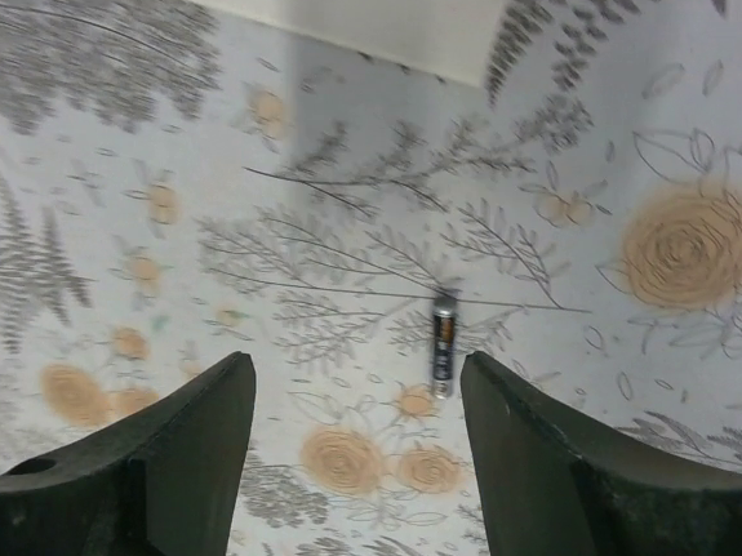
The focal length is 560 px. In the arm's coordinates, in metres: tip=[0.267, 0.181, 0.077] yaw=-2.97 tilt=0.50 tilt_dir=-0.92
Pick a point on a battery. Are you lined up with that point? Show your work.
Battery: pixel (444, 310)
Going straight down, the gripper lands at: (406, 263)
Error right in the picture ≈ 0.016 m
Error up in the picture ≈ -0.018 m
Picture right, in the arm's axes = (cos(yaw), sin(yaw)) = (cos(-2.97), sin(-2.97)) = (-0.985, -0.171)
Picture up, in the arm's axes = (-sin(yaw), cos(yaw)) = (0.171, -0.985)
Move = error right · picture right + error up · picture up = 0.016 · (-0.985, -0.171) + (-0.018) · (0.171, -0.985) = (-0.019, 0.015) m
Goal = tip + move = (0.267, 0.181) + (-0.019, 0.015) = (0.248, 0.196) m
Length of the move = √((-0.019)² + 0.015²) = 0.024 m
Lined up (within 0.02 m)? 0.024 ≥ 0.02, so no
